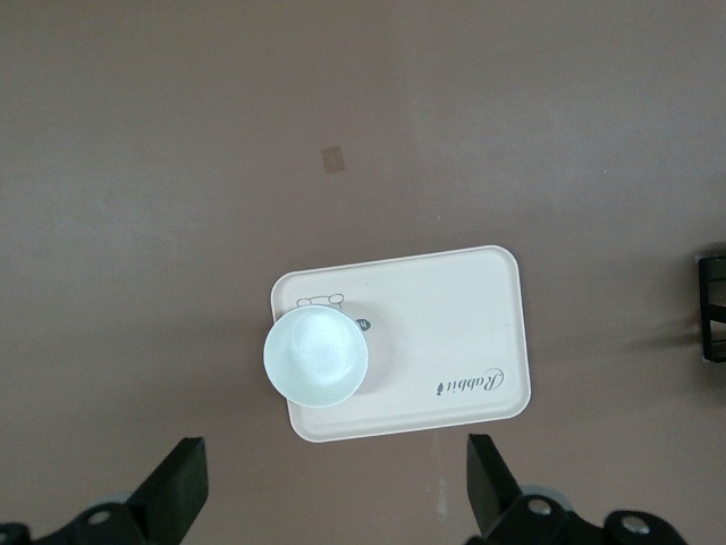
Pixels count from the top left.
**Question:** how far is it the point at [585, 242] to the point at [142, 19]
I need it in centimeters.
**Answer:** 59.8 centimeters

**Question:** I'm trying to tell which is farther from the camera, the point at [159, 487] or the point at [486, 152].
**Answer:** The point at [486, 152]

**Question:** depth from camera for the point at [179, 374]
I need it in centimeters.
**Answer:** 56.2 centimeters

**Question:** What is the distance between the point at [447, 190] and the point at [486, 152], measured point to point (centimeters)?
**Answer:** 6.4 centimeters

**Question:** Can you tell how far the point at [585, 242] is from the camera (centimeters)?
**Answer:** 53.7 centimeters

